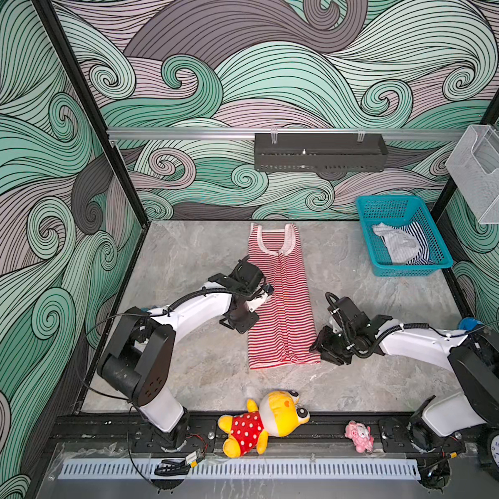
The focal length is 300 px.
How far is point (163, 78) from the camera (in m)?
0.86
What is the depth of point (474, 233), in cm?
102.3
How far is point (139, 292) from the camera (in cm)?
102.8
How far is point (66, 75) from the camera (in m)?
0.82
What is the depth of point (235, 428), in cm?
71.8
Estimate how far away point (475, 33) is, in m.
0.77
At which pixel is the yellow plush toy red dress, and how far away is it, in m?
(278, 414), 0.717 m
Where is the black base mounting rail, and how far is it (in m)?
(78, 437), 0.754 m
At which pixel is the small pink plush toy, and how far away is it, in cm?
(362, 436), 71.7 cm
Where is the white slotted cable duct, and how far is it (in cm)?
(87, 468), 71.3 cm
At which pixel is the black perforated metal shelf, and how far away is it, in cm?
(360, 151), 97.0 cm
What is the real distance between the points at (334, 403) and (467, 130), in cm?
88.1
